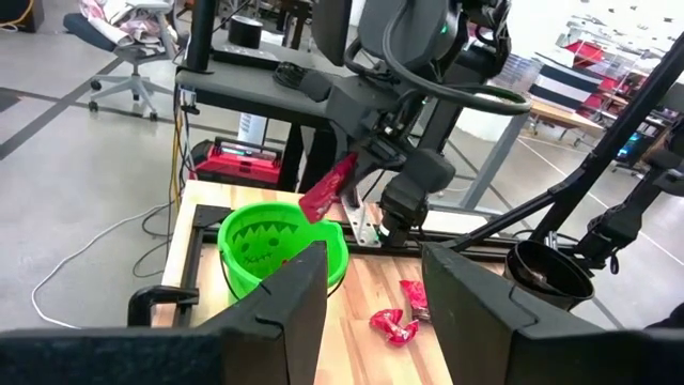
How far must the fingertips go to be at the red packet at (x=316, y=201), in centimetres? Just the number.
27
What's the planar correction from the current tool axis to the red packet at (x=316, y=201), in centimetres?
4 left, 8 down
